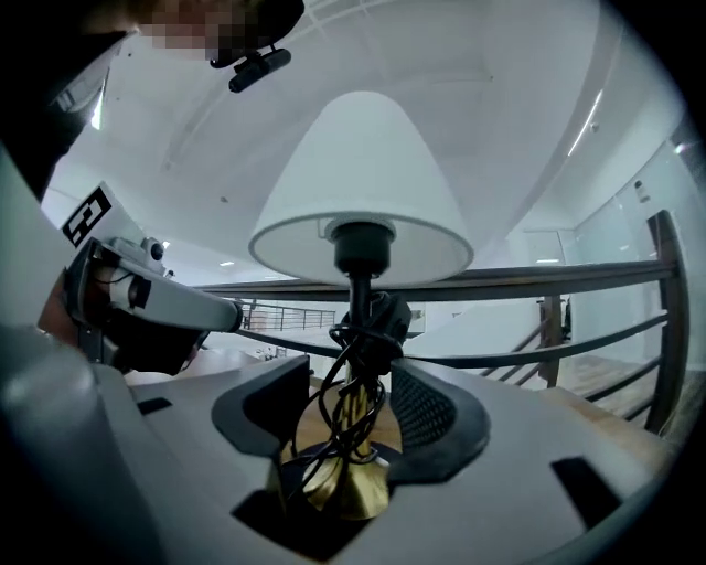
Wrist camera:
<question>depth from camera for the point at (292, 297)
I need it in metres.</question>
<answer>Estimated at 0.663 m.</answer>
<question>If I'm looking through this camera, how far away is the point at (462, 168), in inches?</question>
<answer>The camera is 109.6 in from the point at (462, 168).</answer>
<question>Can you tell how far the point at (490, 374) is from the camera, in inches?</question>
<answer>I'd estimate 55.7 in.</answer>
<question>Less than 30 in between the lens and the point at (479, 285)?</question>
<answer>yes</answer>
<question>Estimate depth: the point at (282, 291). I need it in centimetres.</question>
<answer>Roughly 67.5 cm.</answer>
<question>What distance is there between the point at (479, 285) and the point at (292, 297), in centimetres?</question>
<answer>Just about 65.5 cm.</answer>
